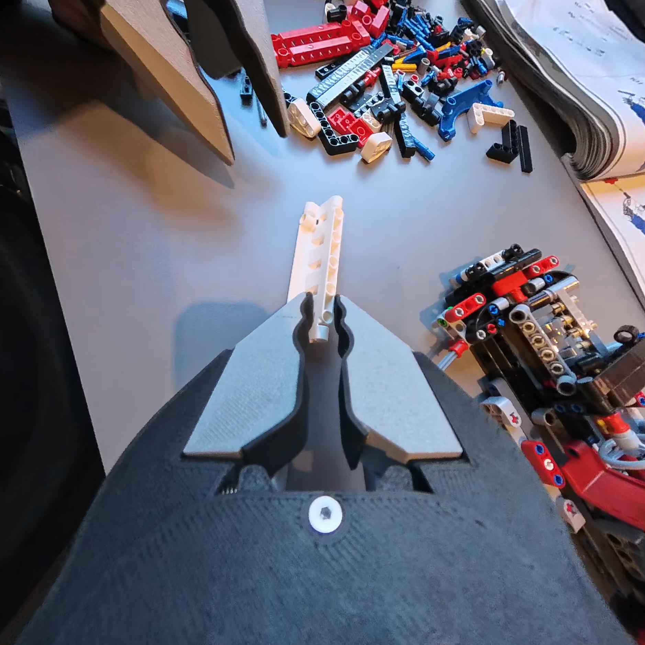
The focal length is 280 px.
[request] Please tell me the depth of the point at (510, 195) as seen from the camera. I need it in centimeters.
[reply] 21.8cm.
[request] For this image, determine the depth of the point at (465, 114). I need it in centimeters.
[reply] 23.6cm.
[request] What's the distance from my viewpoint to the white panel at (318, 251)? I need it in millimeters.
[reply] 161mm.
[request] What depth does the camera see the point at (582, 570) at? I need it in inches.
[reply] 1.8in.
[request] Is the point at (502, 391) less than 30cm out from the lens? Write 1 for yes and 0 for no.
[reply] 1
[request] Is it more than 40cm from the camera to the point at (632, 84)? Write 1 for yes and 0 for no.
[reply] 0
